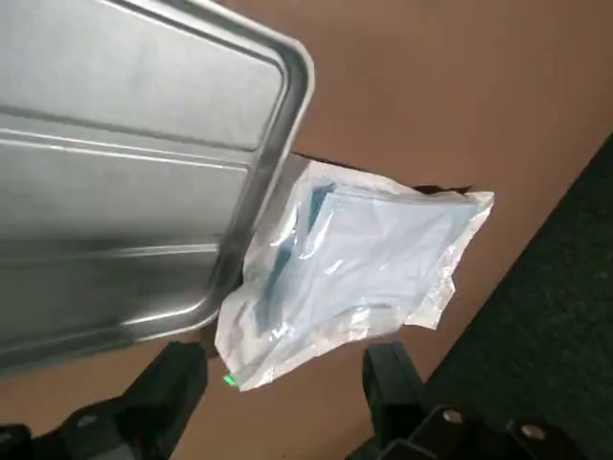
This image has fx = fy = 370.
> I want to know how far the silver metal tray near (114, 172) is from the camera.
0.125m
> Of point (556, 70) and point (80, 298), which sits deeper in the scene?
point (556, 70)
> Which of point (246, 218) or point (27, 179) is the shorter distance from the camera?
point (27, 179)
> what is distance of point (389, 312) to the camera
0.286m
